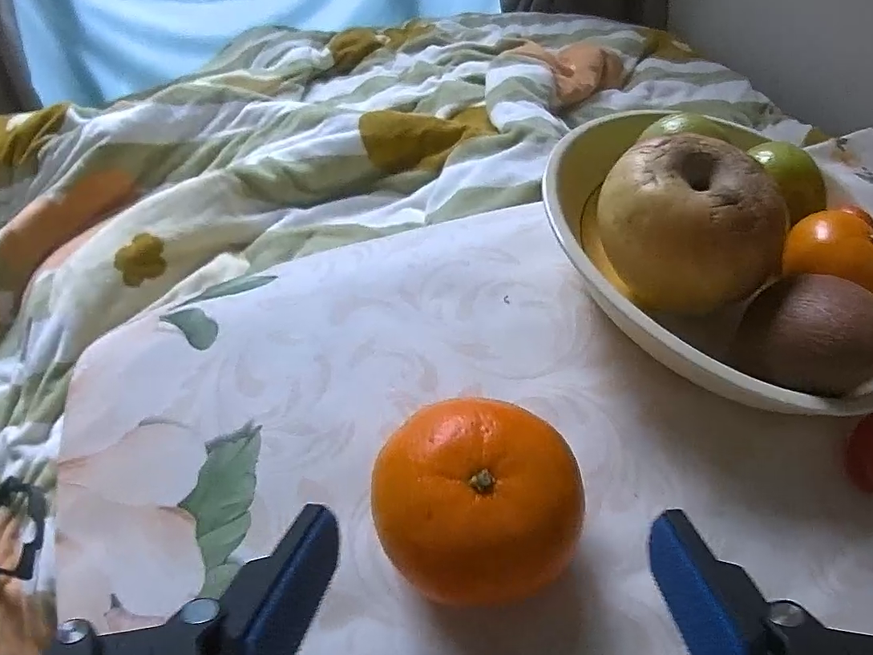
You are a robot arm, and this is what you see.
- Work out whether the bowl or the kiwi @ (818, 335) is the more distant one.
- The bowl
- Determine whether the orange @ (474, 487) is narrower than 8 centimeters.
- Yes
